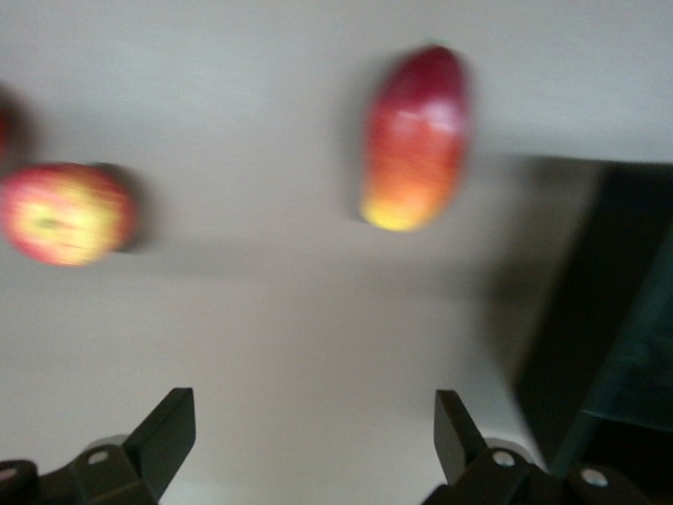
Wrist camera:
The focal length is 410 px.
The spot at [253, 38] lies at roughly 0.285 meters from the camera.
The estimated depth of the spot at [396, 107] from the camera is 0.248 meters.
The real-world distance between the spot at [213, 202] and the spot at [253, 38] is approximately 0.124 meters.
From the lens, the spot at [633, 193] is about 0.267 meters away.
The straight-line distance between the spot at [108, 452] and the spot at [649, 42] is 0.381 meters.
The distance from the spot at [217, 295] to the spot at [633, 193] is 0.321 meters.
